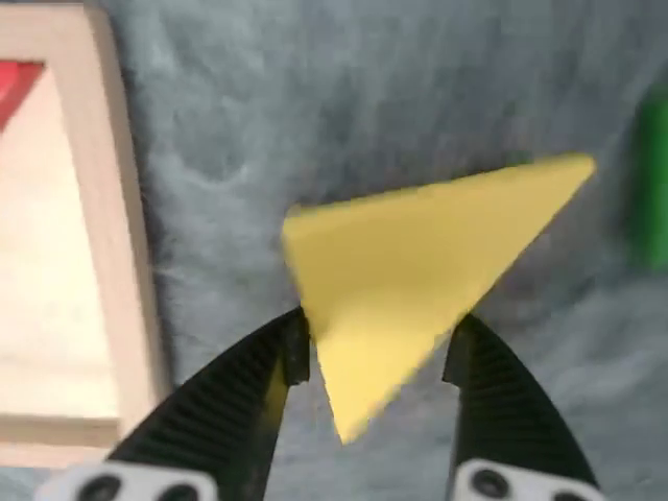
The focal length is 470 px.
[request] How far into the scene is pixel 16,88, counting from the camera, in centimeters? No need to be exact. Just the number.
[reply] 10
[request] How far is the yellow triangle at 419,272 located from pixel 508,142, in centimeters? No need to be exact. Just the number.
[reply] 4
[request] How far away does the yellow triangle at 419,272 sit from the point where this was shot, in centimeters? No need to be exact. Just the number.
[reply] 11
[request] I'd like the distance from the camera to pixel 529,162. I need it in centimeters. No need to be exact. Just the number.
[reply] 11
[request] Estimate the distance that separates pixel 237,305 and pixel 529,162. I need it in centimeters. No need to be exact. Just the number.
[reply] 8
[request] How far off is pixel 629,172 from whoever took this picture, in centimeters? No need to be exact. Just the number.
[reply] 11
